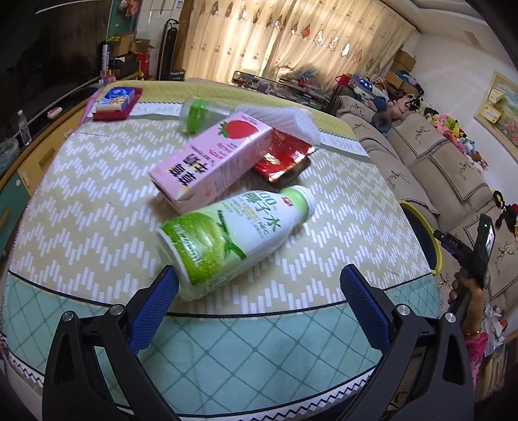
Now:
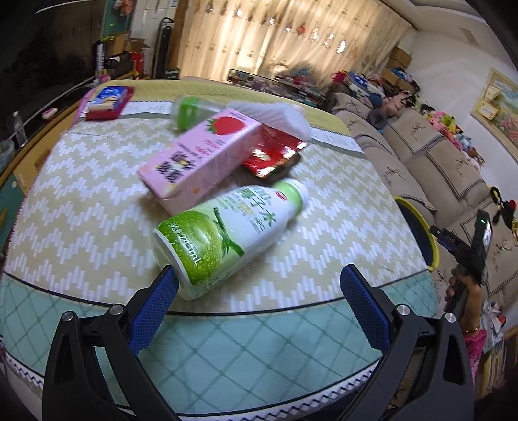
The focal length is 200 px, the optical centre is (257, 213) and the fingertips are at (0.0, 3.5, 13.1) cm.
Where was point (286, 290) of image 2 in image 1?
[296, 293]
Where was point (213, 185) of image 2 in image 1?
[224, 188]
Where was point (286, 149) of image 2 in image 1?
[296, 154]
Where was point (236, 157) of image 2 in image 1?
[247, 161]
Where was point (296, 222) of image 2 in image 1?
[305, 225]
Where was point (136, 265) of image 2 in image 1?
[147, 266]
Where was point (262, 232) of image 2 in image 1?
[265, 237]
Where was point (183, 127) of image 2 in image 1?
[192, 129]
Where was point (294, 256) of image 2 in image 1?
[304, 258]
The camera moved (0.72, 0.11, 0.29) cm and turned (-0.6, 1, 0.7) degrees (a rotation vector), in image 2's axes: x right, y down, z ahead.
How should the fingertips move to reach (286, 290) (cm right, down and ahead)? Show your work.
Same point in image 1: (296, 293)
Lens distortion: small
With the camera's turn undone = (296, 293) rotated by (0.6, -1, -0.7) degrees = (293, 290)
Disparity in x = 293 − 286 = 7 px, too small to triangulate
Estimated depth ≈ 16.6 cm
Right of the camera ≈ 2.6 cm
Down from the camera ≈ 6.8 cm
Offset = (right, down, depth) − fingertips = (2.6, 6.8, 16.6) − (0.0, 3.5, 13.1) = (2.6, 3.3, 3.5) cm
Would the fingertips close on that exact spot? no
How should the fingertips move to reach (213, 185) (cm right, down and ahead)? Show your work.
Same point in image 1: (224, 188)
Lens distortion: small
With the camera's turn undone = (224, 188) rotated by (0.6, -1, -0.7) degrees = (220, 186)
Disparity in x = 220 − 213 = 7 px, too small to triangulate
Estimated depth ≈ 19.1 cm
Right of the camera ≈ -4.3 cm
Down from the camera ≈ -2.8 cm
Offset = (right, down, depth) − fingertips = (-4.3, -2.8, 19.1) − (0.0, 3.5, 13.1) = (-4.3, -6.3, 6.0) cm
Would the fingertips close on that exact spot? no
